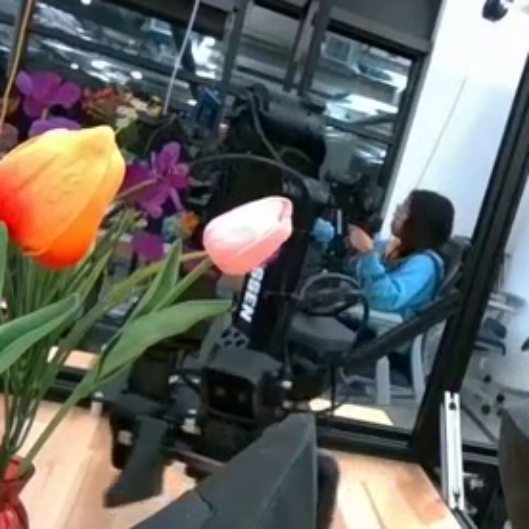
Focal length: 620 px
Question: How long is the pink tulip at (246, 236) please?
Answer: approximately 4.7 cm

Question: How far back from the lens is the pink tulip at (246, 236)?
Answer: approximately 31.0 cm

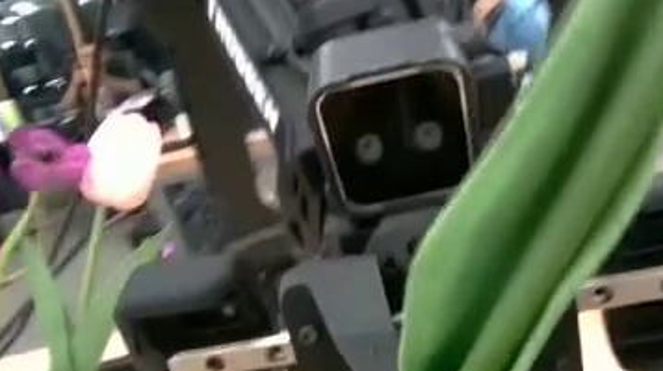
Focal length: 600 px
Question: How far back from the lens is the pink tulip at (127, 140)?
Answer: approximately 29.3 cm

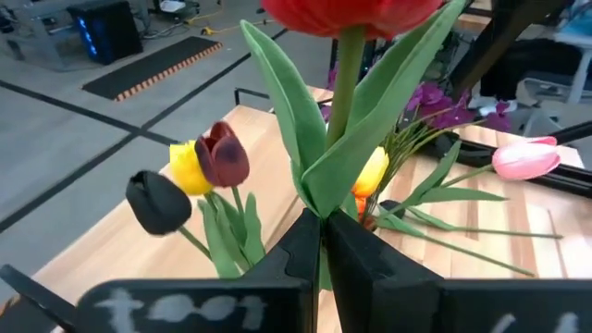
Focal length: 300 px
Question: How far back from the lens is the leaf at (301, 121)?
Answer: approximately 10.8 cm

